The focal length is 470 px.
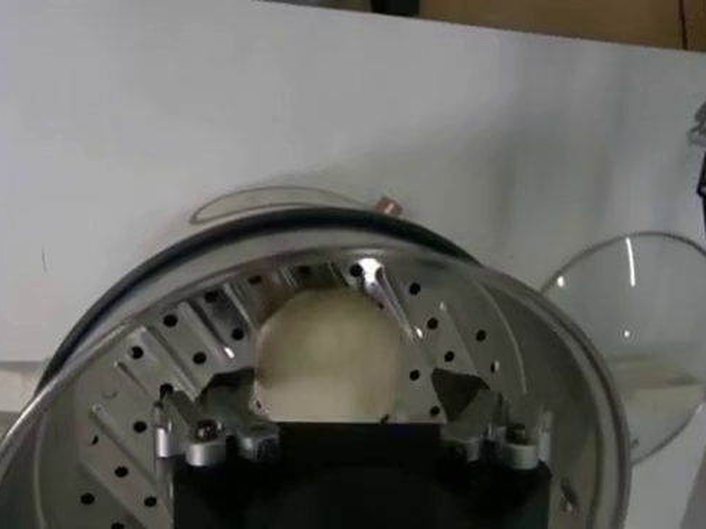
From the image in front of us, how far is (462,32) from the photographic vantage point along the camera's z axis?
0.38m

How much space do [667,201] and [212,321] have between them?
1.530 ft

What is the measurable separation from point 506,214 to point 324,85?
0.658ft

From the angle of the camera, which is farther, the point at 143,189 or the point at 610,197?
the point at 610,197

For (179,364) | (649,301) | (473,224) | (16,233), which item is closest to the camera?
(179,364)

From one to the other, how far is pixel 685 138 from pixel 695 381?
0.767 feet

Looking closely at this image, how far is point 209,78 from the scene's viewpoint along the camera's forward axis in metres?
0.33

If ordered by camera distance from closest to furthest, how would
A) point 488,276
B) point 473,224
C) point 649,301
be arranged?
point 488,276
point 473,224
point 649,301

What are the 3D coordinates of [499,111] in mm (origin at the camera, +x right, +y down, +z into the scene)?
(124, -130, 408)

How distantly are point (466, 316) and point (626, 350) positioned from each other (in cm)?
33.9

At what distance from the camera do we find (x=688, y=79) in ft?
1.49

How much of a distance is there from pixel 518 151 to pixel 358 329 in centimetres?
26.8

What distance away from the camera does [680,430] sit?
0.57 metres

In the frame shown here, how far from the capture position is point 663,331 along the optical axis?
20.80 inches

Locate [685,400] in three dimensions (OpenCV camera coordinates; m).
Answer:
(0.319, 0.131, 0.471)

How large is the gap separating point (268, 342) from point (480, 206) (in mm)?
259

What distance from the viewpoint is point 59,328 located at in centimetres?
34.4

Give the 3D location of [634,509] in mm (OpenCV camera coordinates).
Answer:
(346, 302, 598)

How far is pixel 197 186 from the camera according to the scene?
0.35 m

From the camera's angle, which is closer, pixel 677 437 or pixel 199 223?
pixel 199 223

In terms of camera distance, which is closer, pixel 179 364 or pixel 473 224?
pixel 179 364

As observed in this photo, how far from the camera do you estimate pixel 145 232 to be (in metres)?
0.35

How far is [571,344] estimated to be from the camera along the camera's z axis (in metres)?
0.21
